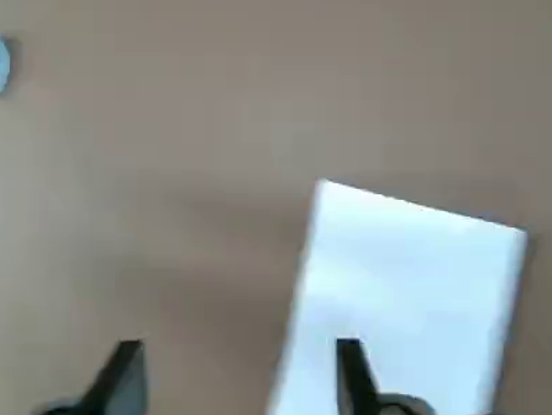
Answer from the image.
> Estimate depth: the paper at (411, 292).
Approx. 37 cm.
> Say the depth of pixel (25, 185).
Approx. 67 cm.
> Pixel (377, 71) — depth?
Approx. 39 cm.
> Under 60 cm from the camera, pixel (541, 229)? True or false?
True.
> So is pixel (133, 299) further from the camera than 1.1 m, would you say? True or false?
False.
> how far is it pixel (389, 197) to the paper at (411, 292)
Approx. 7 cm.
